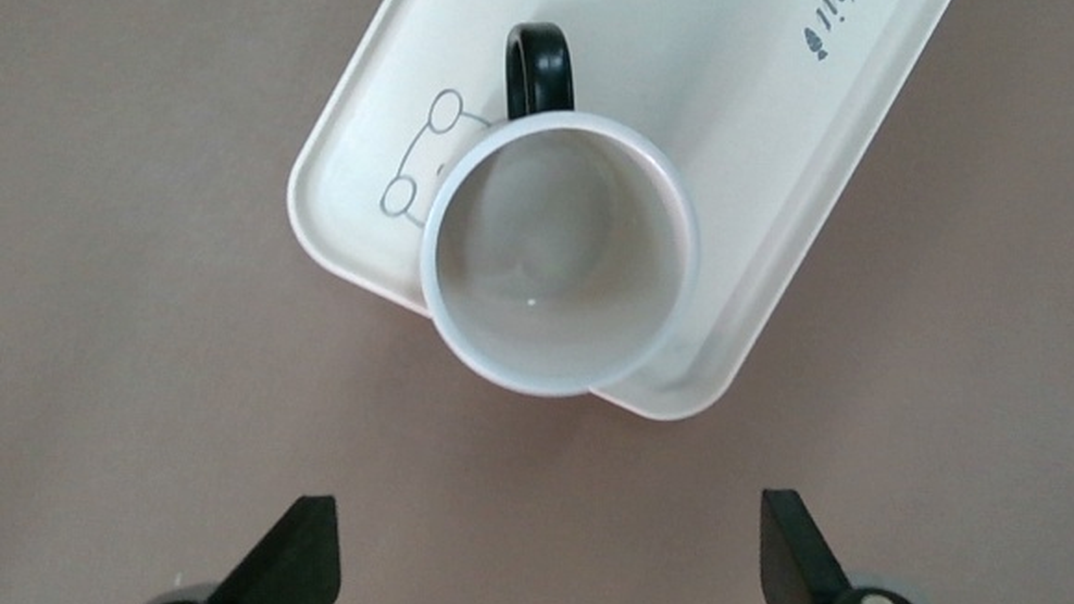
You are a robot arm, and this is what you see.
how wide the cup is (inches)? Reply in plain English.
It's about 3.7 inches across.
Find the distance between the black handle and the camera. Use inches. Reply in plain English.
The black handle sits about 9.9 inches away.
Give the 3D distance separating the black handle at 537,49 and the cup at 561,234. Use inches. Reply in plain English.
Estimated: 3.8 inches.
